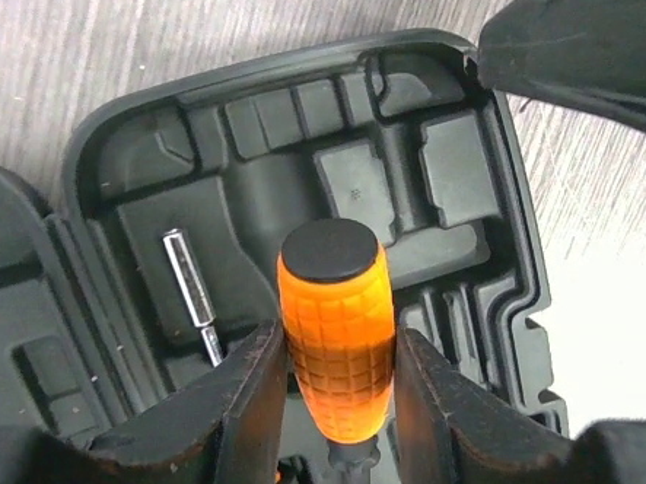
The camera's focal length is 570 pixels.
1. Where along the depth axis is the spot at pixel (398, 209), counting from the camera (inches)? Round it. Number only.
8
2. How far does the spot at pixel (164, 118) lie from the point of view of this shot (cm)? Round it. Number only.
19
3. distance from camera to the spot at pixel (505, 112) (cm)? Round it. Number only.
19
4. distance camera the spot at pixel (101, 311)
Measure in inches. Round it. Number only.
7
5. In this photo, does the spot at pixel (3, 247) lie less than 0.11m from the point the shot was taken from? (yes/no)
no
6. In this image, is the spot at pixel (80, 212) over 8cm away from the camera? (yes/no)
yes
